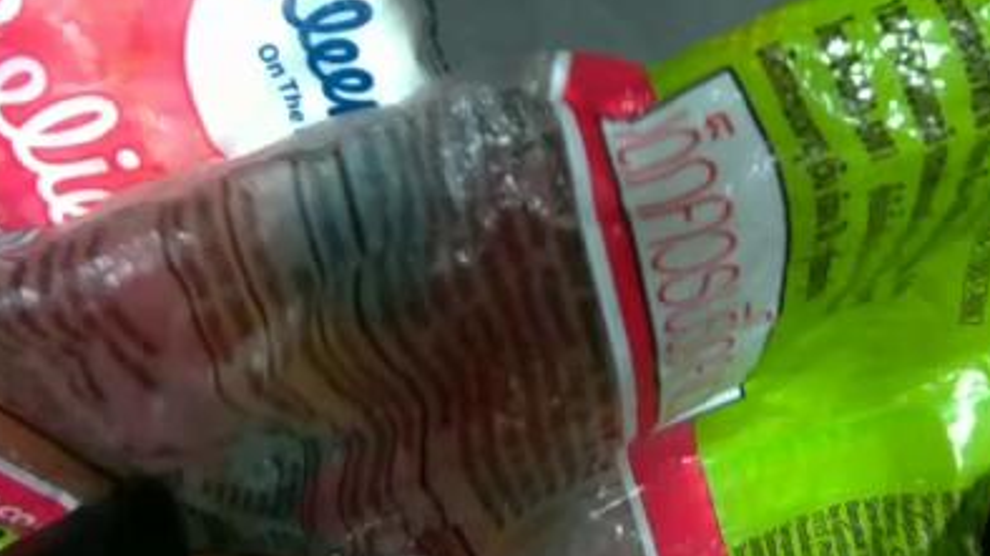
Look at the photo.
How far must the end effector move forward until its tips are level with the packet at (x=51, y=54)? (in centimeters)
2.1 cm.
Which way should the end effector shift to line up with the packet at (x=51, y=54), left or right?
Left.
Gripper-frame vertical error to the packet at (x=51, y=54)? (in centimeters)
Up 5.0 cm.
